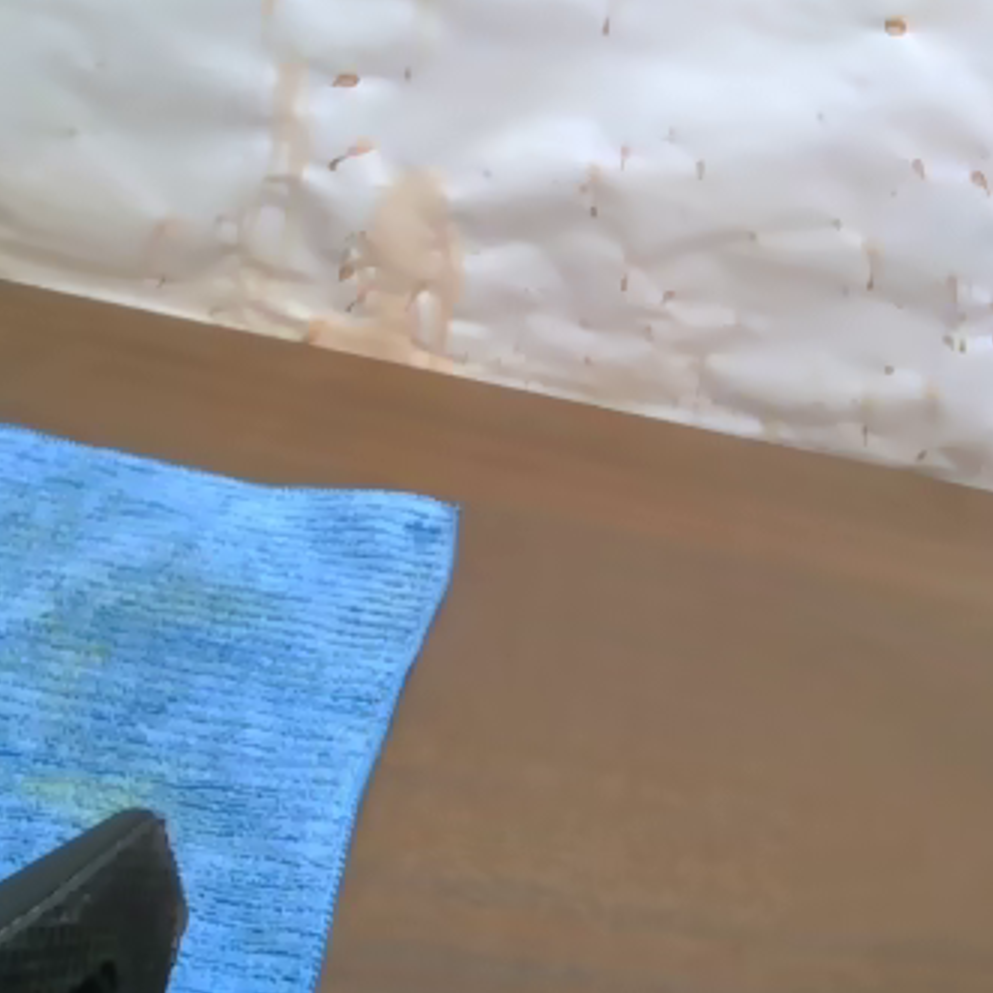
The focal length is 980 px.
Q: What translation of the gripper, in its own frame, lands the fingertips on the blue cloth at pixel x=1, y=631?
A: 216 mm to the left, then 116 mm down, then 201 mm forward
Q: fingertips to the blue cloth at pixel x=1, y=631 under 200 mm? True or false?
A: False
